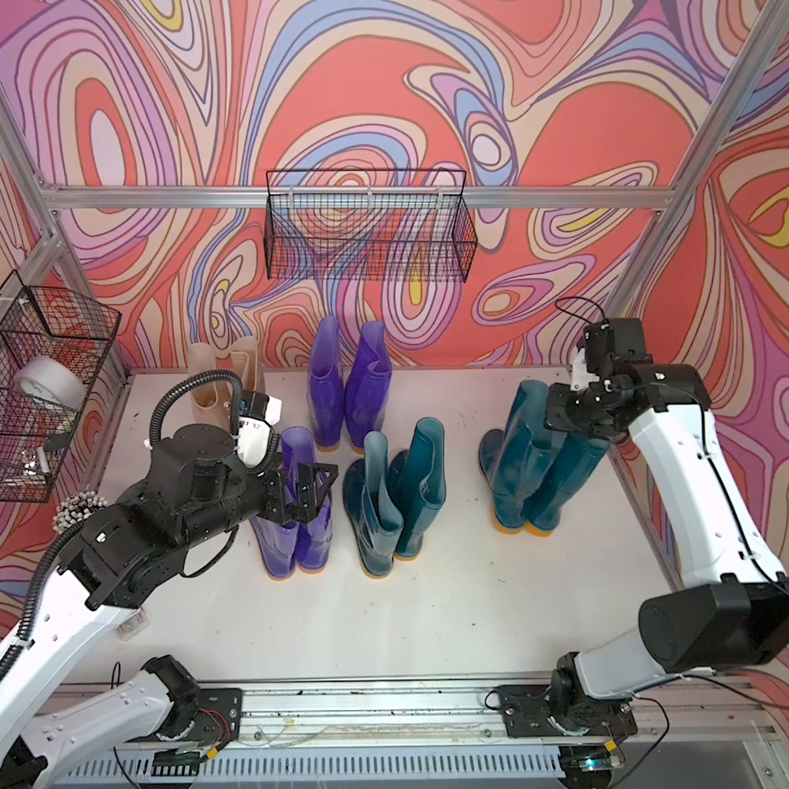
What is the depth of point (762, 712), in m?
0.754
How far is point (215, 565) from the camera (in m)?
0.534
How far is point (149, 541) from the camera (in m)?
0.425
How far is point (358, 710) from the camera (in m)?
0.764
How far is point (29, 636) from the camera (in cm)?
39.5
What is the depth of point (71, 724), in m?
0.518
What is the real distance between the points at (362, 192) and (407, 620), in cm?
77.6
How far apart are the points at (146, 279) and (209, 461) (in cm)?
77.8
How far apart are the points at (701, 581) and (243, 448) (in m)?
0.460
